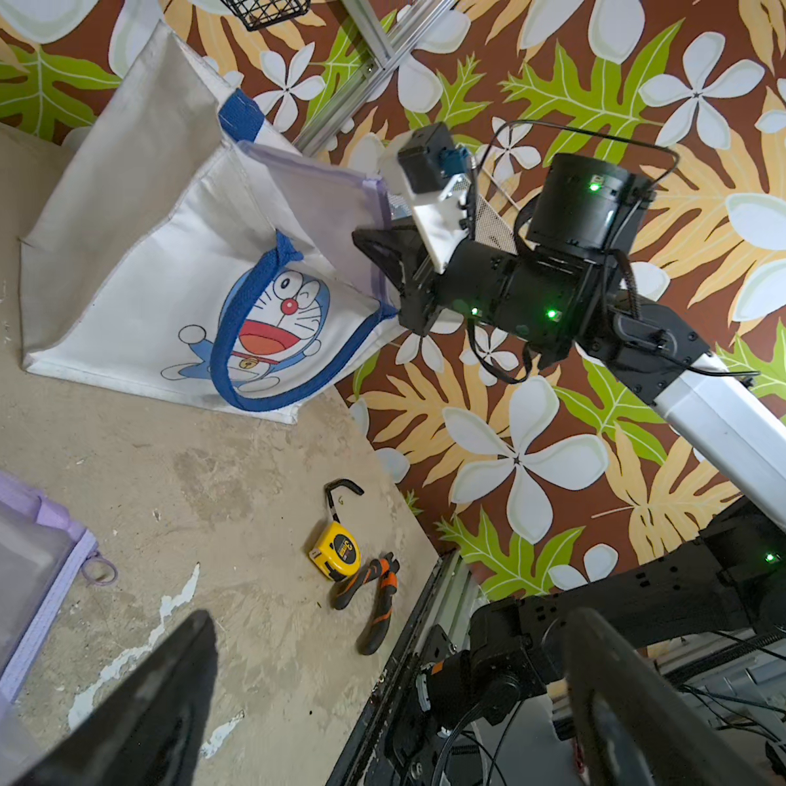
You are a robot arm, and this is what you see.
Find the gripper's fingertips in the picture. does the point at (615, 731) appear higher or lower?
lower
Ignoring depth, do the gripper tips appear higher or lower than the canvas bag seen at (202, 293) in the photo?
lower
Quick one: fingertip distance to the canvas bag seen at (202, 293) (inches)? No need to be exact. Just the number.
14
